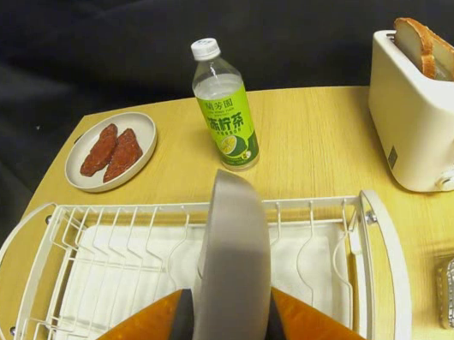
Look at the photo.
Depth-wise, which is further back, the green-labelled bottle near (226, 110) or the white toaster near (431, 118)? the green-labelled bottle
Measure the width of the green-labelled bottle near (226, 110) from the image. 2.2 inches
